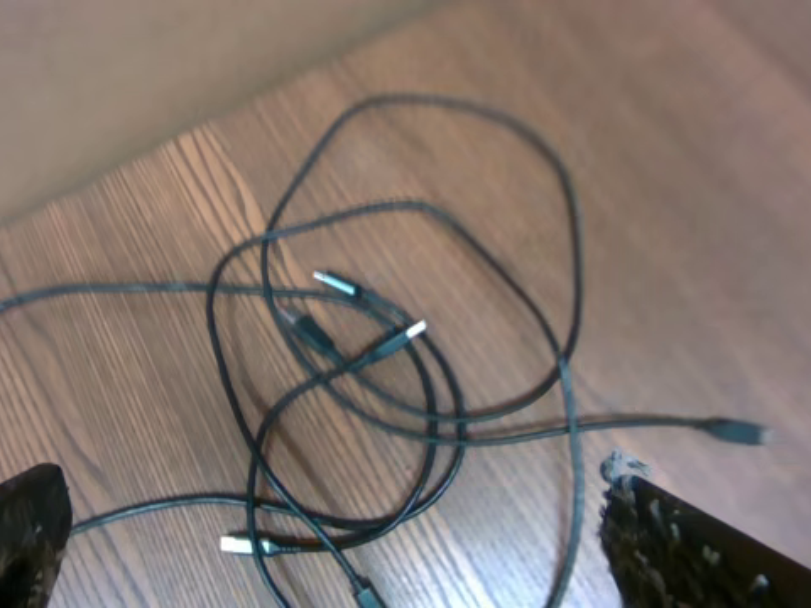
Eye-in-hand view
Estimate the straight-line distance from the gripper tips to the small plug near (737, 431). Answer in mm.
It's 324 mm.
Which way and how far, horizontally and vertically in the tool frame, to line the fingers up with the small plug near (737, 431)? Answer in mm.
You'd move 231 mm right and 134 mm down.
